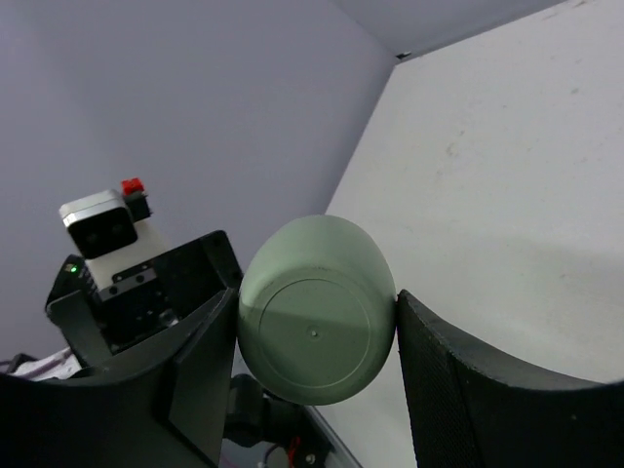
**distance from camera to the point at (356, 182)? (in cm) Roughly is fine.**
81

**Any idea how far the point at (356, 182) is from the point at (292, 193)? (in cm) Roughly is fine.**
15

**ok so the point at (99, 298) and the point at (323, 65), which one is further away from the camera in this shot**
point at (323, 65)

